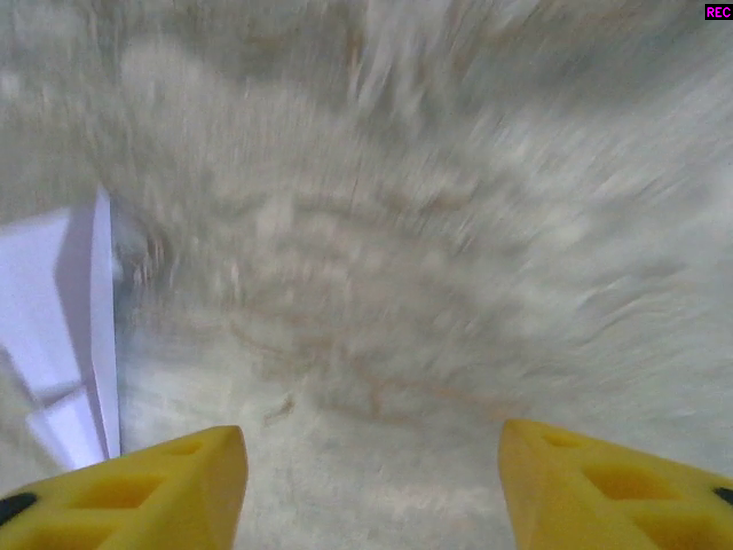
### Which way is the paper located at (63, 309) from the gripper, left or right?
left

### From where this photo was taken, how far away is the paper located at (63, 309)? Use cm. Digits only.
26.7

